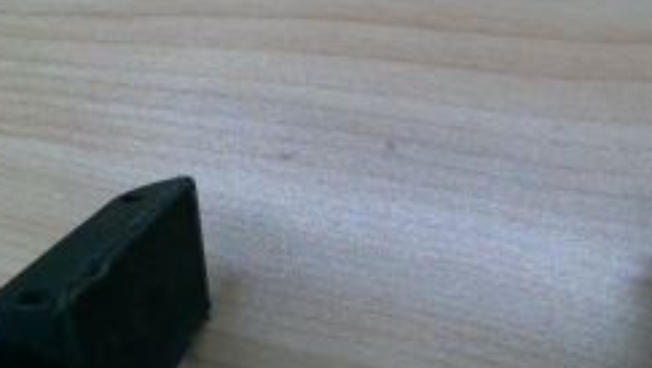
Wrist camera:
Q: depth check: pixel (97, 170) vs pixel (481, 353), which is farther
Reply in plain English.
A: Pixel (97, 170).
Q: Compare the depth of pixel (148, 235) and pixel (309, 89); which is closer to the camera? Reply in plain English.
A: Pixel (148, 235) is nearer.
Q: How far back from the lens is pixel (465, 63)? Reply in plain English.
A: Its depth is about 11.9 cm.
Q: Compute the depth of pixel (610, 178) in camera coordinates. Reply in plain English.
A: Pixel (610, 178) sits about 10.4 cm away.
Q: Give me the depth of pixel (578, 240). Reply in plain English.
A: Roughly 9.9 cm.
Q: Estimate the distance that separates pixel (148, 235) and pixel (309, 89). Reply in plain English.
A: 5.4 cm or so.
